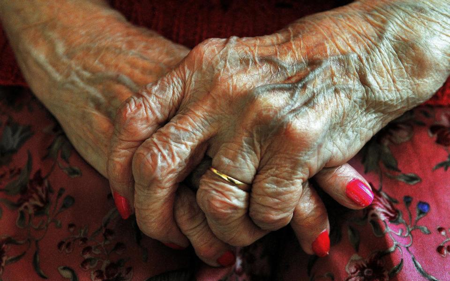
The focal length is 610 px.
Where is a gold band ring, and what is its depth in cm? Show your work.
Pixel: (228, 178)
Edge pixels: (209, 169), (246, 186)
Size in pixels = √((246 - 209)² + (186 - 169)²) = 41 px
Physical size ≈ 1.9 cm
Depth = focal length · physical size / size in pixels = 610 · 1.9 / 41 = 28.3 cm
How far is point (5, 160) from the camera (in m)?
0.37
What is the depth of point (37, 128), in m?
0.38
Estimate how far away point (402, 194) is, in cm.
32.2
